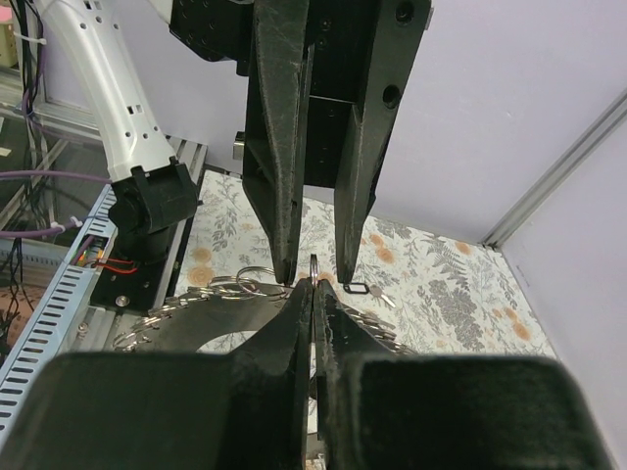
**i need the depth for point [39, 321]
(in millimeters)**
416 mm

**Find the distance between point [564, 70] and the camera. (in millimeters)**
685 mm

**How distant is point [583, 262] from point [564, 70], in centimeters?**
36 cm

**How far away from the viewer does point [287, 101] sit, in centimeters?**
15 cm

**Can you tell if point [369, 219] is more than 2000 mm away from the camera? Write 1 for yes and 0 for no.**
0

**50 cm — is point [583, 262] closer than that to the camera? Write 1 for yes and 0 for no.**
0

